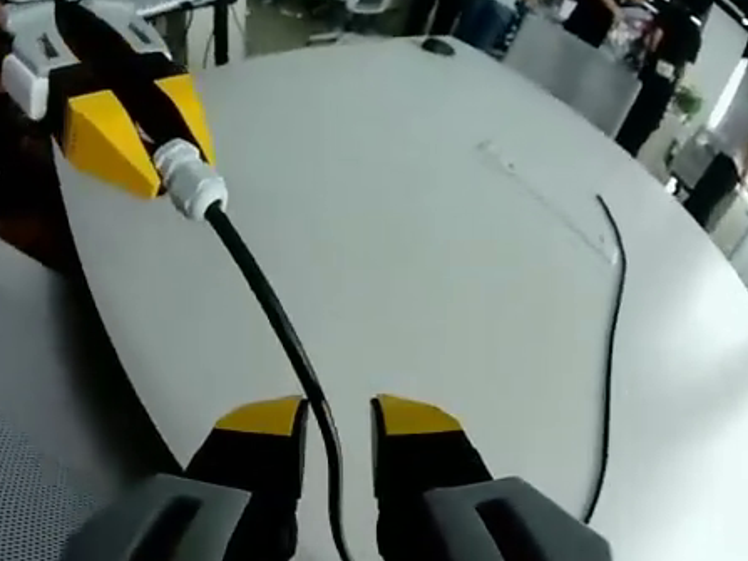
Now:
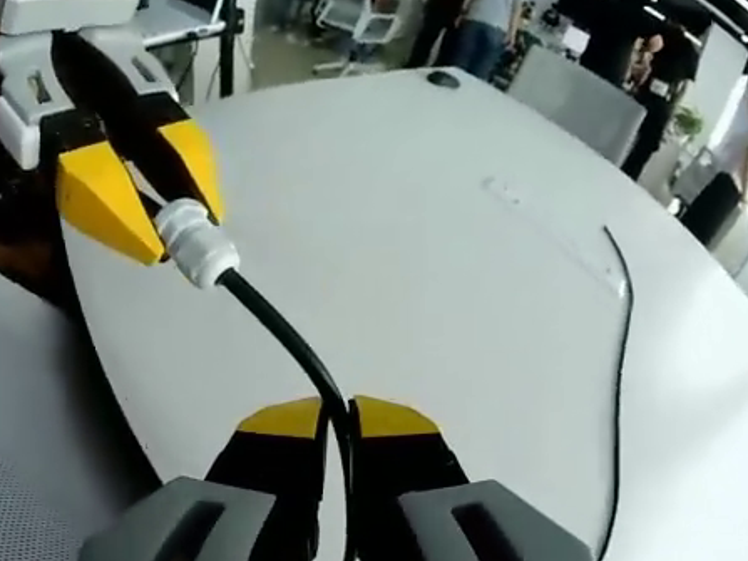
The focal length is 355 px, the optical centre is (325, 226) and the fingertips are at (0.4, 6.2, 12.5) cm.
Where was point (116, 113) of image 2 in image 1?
[116, 69]
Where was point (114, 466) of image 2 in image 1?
[119, 431]
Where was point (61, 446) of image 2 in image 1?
[65, 410]
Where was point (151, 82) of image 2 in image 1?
[147, 44]
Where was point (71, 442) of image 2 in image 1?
[75, 406]
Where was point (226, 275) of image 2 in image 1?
[213, 209]
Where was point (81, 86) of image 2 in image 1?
[84, 46]
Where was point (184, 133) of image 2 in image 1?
[178, 85]
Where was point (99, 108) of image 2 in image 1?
[101, 65]
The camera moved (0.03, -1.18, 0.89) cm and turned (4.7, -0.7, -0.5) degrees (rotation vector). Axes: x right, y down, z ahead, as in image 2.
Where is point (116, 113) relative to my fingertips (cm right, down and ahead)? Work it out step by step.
Match in image 1: (116, 69)
Lens distortion: too large to triangulate
Depth ≈ 13.5 cm
Right of the camera ≈ -9.5 cm
Down from the camera ≈ -5.2 cm
From the fingertips = (right, down, depth) − fingertips = (-9.5, -5.2, 13.5) − (0.4, 6.2, 12.5) = (-9.9, -11.4, 1.0) cm
Between the fingers? no
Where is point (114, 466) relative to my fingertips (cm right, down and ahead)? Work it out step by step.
Match in image 1: (119, 431)
Lens distortion: too large to triangulate
Depth ≈ 19.9 cm
Right of the camera ≈ -17.0 cm
Down from the camera ≈ 19.3 cm
From the fingertips = (right, down, depth) − fingertips = (-17.0, 19.3, 19.9) − (0.4, 6.2, 12.5) = (-17.4, 13.1, 7.4) cm
Between the fingers? no
